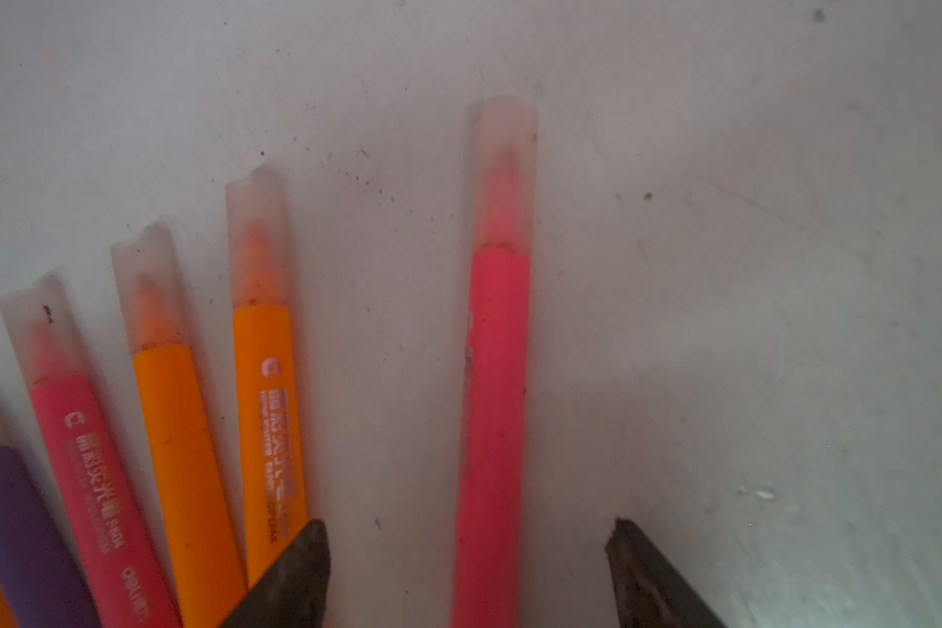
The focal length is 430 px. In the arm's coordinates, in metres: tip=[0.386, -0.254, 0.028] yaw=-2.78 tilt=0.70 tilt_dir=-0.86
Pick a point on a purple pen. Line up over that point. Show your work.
Purple pen: at (26, 539)
Where the gripper would land: (473, 542)
Offset right in the image ≈ -0.157 m
Offset up in the image ≈ -0.012 m
Image right, in the arm's axes = (cos(yaw), sin(yaw)) = (cos(-2.78), sin(-2.78)) = (-0.935, -0.354)
Image up, in the arm's axes = (-sin(yaw), cos(yaw)) = (0.354, -0.935)
Move = offset right × image right + offset up × image up = -0.157 × (-0.935, -0.354) + (-0.012) × (0.354, -0.935) = (0.143, 0.067) m
Goal = tip + move = (0.386, -0.254) + (0.143, 0.067) = (0.529, -0.187) m
Length of the move = √(0.143² + 0.067²) = 0.158 m
Lined up already (within 0.02 m)? 0.158 ≥ 0.02, so no
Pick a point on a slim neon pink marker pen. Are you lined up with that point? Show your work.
Slim neon pink marker pen: at (491, 459)
Where the gripper would land: (473, 542)
Offset right in the image ≈ 0.004 m
Offset up in the image ≈ 0.018 m
Image right, in the arm's axes = (cos(yaw), sin(yaw)) = (cos(-2.78), sin(-2.78)) = (-0.935, -0.354)
Image up, in the arm's axes = (-sin(yaw), cos(yaw)) = (0.354, -0.935)
Move = offset right × image right + offset up × image up = 0.004 × (-0.935, -0.354) + 0.018 × (0.354, -0.935) = (0.003, -0.018) m
Goal = tip + move = (0.386, -0.254) + (0.003, -0.018) = (0.389, -0.272) m
Length of the move = √(0.003² + (-0.018)²) = 0.018 m
Lined up (within 0.02 m)? 0.018 < 0.02, so yes
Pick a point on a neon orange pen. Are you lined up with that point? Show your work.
Neon orange pen: at (271, 433)
Where the gripper would land: (473, 542)
Offset right in the image ≈ -0.057 m
Offset up in the image ≈ 0.022 m
Image right, in the arm's axes = (cos(yaw), sin(yaw)) = (cos(-2.78), sin(-2.78)) = (-0.935, -0.354)
Image up, in the arm's axes = (-sin(yaw), cos(yaw)) = (0.354, -0.935)
Move = offset right × image right + offset up × image up = -0.057 × (-0.935, -0.354) + 0.022 × (0.354, -0.935) = (0.061, 0.000) m
Goal = tip + move = (0.386, -0.254) + (0.061, 0.000) = (0.447, -0.254) m
Length of the move = √(0.061² + 0.000²) = 0.061 m
Lined up (within 0.02 m)? 0.061 ≥ 0.02, so no
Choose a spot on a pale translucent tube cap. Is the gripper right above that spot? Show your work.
Pale translucent tube cap: at (503, 170)
Where the gripper would land: (473, 542)
Offset right in the image ≈ 0.009 m
Offset up in the image ≈ 0.088 m
Image right, in the arm's axes = (cos(yaw), sin(yaw)) = (cos(-2.78), sin(-2.78)) = (-0.935, -0.354)
Image up, in the arm's axes = (-sin(yaw), cos(yaw)) = (0.354, -0.935)
Move = offset right × image right + offset up × image up = 0.009 × (-0.935, -0.354) + 0.088 × (0.354, -0.935) = (0.023, -0.085) m
Goal = tip + move = (0.386, -0.254) + (0.023, -0.085) = (0.409, -0.339) m
Length of the move = √(0.023² + (-0.085)²) = 0.088 m
Lined up (within 0.02 m)? 0.088 ≥ 0.02, so no
